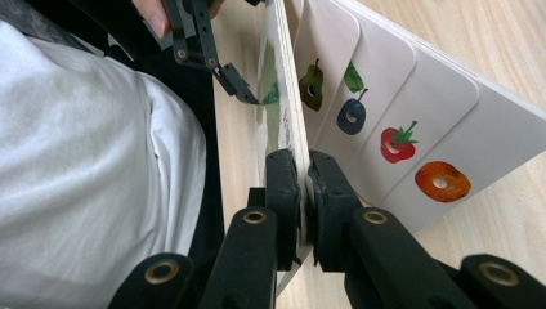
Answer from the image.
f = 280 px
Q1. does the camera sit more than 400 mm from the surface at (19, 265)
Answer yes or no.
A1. no

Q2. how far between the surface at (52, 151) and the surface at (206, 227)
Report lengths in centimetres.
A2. Looks like 16.6 cm.

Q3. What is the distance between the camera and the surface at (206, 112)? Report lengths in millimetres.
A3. 370 mm from the camera.

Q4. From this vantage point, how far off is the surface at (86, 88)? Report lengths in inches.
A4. 11.3 in from the camera.

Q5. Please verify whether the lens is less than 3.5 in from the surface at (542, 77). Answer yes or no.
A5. no

